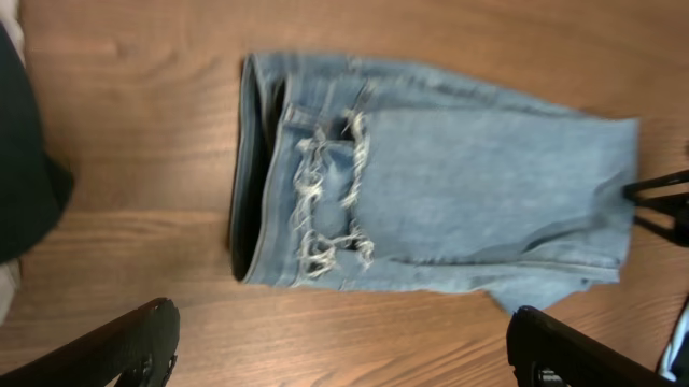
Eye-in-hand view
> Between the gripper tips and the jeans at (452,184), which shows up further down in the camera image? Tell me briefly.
The gripper tips are further down in the camera image.
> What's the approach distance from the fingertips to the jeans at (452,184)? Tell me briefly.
About 0.265 m, forward only.
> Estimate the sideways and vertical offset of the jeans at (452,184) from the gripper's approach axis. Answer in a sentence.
Go 0.113 m right and 0.080 m down.
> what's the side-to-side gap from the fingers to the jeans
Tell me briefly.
Probably 0.113 m right.
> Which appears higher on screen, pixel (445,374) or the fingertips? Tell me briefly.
In the shot, the fingertips appear higher than pixel (445,374).
